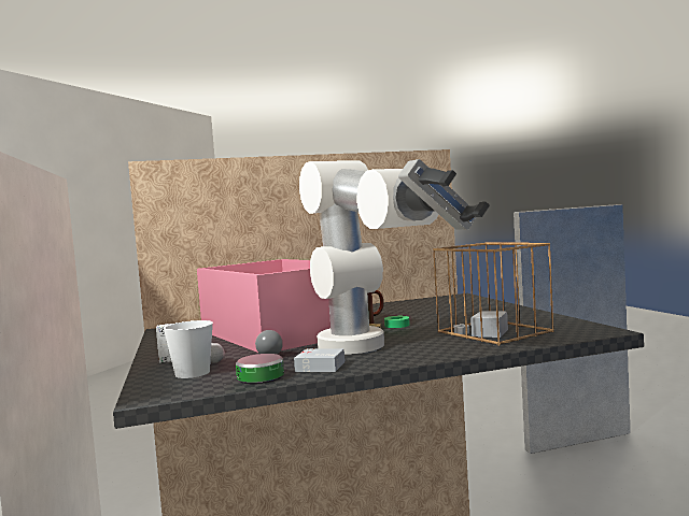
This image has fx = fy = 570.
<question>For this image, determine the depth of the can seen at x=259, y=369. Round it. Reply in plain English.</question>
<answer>Maybe 39 inches.</answer>
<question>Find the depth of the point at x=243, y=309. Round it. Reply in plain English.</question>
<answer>Approximately 50 inches.</answer>
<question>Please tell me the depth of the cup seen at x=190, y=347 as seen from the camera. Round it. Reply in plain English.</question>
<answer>Around 41 inches.</answer>
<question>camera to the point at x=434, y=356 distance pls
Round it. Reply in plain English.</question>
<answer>Estimated at 43 inches.</answer>
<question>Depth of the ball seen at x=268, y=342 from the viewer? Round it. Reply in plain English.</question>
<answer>I'd estimate 45 inches.</answer>
